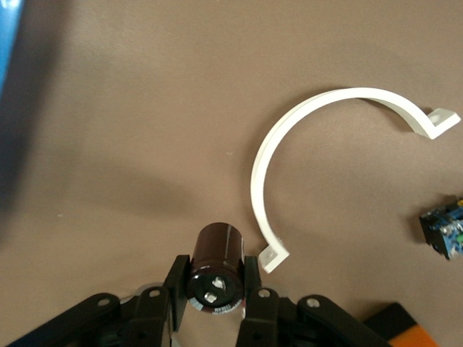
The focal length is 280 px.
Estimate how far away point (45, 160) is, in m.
0.229
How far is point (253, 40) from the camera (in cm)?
21.2
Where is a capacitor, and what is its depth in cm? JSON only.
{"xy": [216, 259], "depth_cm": 13.9}
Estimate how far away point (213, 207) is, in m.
0.245
